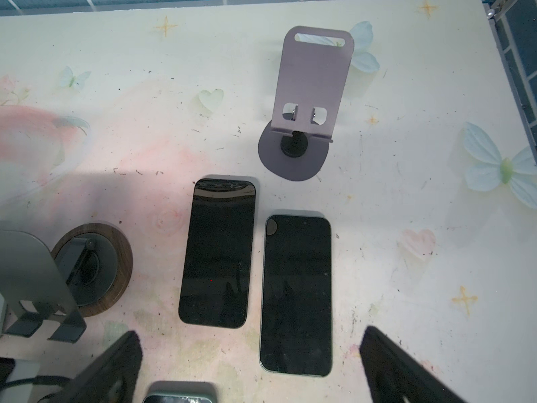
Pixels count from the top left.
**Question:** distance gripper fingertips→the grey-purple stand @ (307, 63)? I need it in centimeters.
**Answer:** Around 20.7 cm

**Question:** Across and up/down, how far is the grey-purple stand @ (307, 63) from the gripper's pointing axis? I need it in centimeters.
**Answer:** Right by 5.4 cm, up by 10.5 cm

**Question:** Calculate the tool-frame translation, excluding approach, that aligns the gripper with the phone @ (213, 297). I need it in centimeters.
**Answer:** Left by 3.4 cm, down by 9.6 cm

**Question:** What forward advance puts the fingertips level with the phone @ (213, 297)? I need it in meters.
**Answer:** Around 0.112 m

